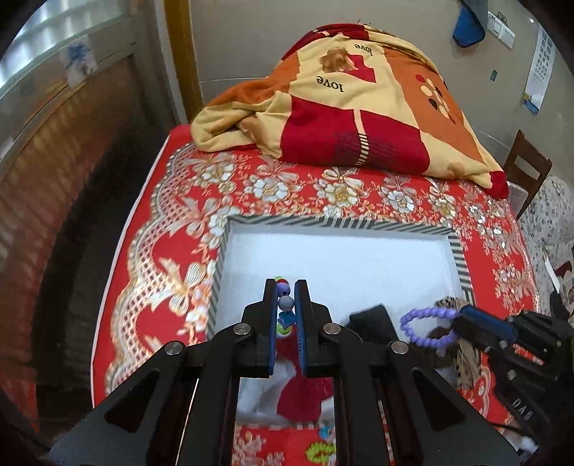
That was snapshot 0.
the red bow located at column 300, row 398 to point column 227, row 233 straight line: 19.5 cm.
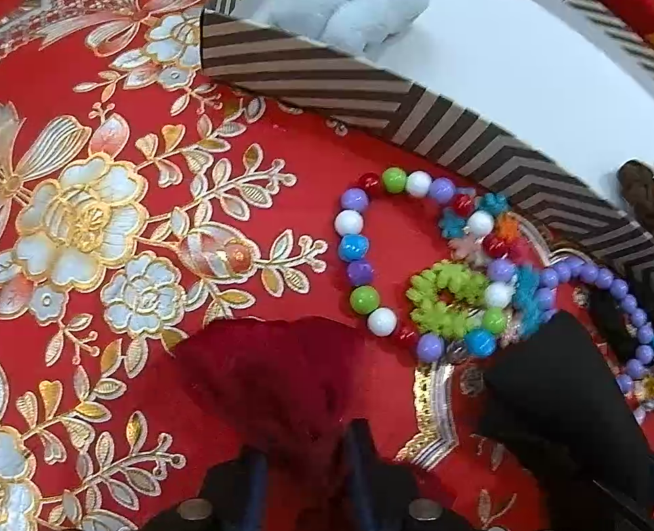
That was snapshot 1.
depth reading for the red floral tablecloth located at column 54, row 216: 12.9 cm.
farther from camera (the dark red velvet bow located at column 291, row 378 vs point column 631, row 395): Point column 631, row 395.
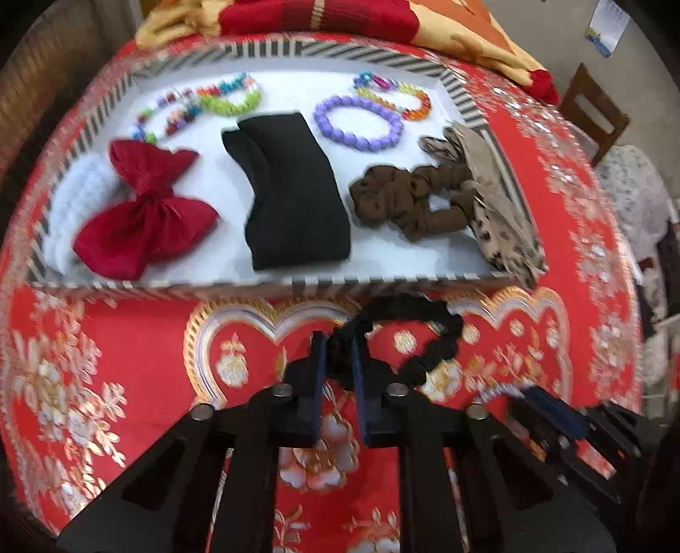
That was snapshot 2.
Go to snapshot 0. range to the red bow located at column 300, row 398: 16.2 cm.
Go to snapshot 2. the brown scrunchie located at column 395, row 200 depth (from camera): 13.3 cm.
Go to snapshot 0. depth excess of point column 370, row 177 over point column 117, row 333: 15.0 cm.
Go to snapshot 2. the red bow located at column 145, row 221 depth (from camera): 11.0 cm.
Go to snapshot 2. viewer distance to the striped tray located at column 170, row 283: 9.0 cm.
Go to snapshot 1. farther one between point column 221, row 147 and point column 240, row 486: Point column 221, row 147.
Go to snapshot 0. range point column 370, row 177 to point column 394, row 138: 8.8 cm.
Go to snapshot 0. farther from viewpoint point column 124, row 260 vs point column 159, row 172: Point column 159, row 172.
